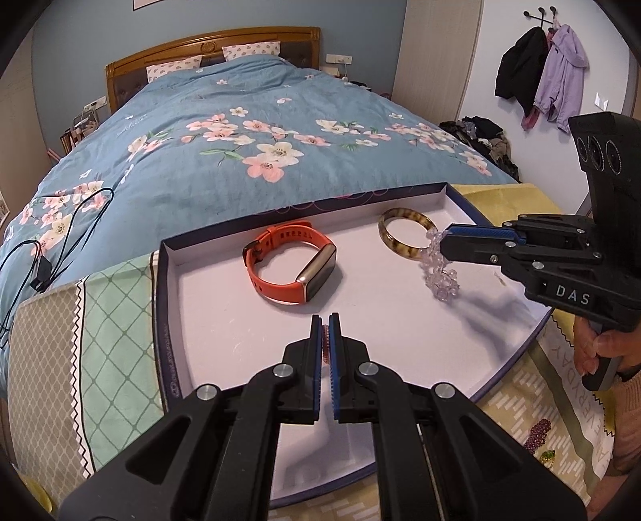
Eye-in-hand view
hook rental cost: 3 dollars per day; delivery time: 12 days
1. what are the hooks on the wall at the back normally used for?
they're used for hanging up coats and other clothes.
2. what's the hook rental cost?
the hook rental cost is 3 dollars per day.
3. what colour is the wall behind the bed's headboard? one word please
blue
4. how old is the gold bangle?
can't tell from the photo
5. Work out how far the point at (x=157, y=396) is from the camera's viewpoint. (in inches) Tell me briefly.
4.5 in or so.
